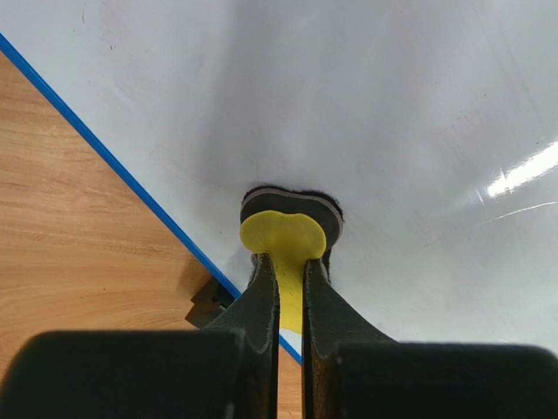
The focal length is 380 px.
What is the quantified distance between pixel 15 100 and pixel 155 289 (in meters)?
0.111

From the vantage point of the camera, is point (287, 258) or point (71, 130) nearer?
point (287, 258)

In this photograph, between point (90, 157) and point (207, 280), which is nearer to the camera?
point (90, 157)

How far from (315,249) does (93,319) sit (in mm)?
145

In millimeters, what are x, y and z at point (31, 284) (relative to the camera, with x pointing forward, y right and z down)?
(194, -125, 38)

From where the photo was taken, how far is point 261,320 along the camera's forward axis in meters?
0.086

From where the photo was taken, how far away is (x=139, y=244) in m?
0.201

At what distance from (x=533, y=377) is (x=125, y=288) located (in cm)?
20.6

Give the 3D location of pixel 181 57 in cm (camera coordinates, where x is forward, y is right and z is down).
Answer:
(14.9, -3.8, -5.9)

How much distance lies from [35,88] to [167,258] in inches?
3.91

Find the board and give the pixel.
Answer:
[407, 122]

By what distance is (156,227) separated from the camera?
0.658 ft

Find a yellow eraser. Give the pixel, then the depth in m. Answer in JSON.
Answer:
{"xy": [284, 236], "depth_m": 0.127}

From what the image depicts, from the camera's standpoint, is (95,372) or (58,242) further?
(58,242)

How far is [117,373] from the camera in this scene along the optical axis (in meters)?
0.035

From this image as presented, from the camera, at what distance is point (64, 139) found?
0.177 metres

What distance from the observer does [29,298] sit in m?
0.196

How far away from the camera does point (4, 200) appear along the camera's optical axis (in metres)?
0.179

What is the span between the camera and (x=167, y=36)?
147mm
